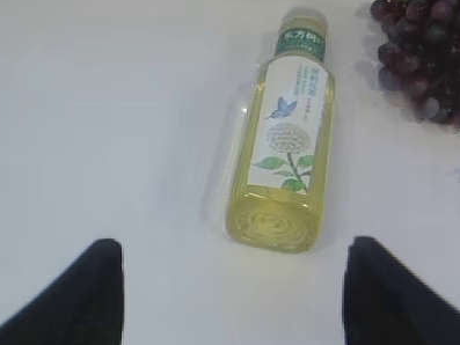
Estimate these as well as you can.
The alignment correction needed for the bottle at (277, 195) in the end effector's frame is 29 mm right and 87 mm down.
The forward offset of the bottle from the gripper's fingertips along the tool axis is 202 mm.
